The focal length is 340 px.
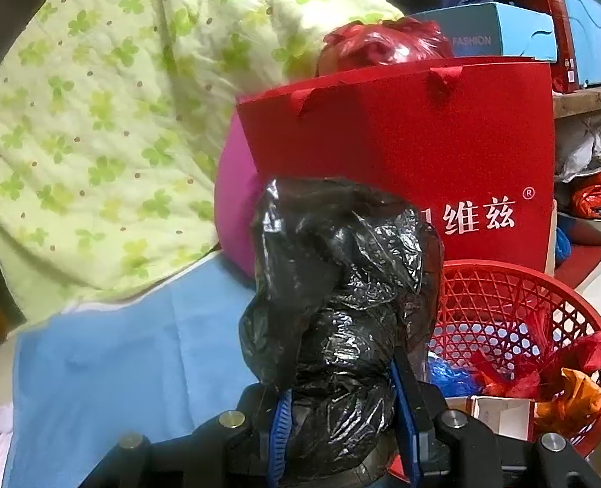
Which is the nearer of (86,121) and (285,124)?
(285,124)

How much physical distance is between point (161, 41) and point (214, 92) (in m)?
0.369

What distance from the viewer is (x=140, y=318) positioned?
69.8 cm

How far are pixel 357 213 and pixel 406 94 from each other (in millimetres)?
196

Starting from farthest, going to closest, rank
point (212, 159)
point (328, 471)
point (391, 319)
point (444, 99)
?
point (212, 159), point (444, 99), point (391, 319), point (328, 471)

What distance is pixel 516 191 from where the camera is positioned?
0.285m

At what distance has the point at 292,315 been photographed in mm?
102

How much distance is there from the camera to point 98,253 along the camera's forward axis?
878 mm

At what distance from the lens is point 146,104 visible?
0.933 meters

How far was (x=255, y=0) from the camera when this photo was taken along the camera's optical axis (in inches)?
24.09

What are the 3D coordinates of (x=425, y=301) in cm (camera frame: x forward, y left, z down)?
(11.5, -4.5, 2.1)

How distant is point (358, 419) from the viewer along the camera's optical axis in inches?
3.50

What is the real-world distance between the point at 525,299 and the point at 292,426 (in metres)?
0.302

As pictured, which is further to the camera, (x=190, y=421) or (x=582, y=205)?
(x=582, y=205)

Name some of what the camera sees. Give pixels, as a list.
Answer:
- red mesh basket (519, 332)

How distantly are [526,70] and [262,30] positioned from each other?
1.936 ft

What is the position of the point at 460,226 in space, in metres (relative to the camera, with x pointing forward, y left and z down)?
(0.322, -0.165, -0.020)

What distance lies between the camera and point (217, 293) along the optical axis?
2.249ft
